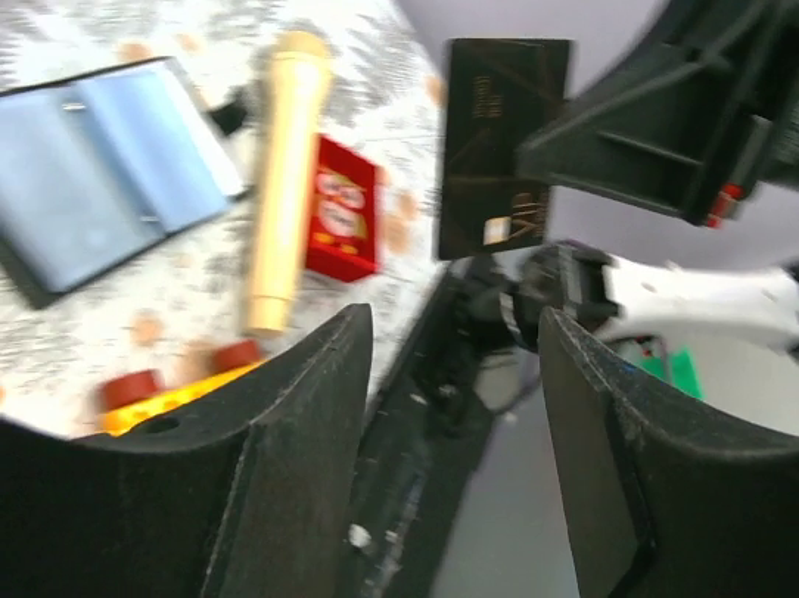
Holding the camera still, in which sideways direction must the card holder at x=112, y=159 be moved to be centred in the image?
right
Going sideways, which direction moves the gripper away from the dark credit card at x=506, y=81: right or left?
left
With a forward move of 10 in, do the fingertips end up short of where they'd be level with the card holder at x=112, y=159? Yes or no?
no
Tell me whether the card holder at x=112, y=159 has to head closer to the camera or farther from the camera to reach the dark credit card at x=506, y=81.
closer
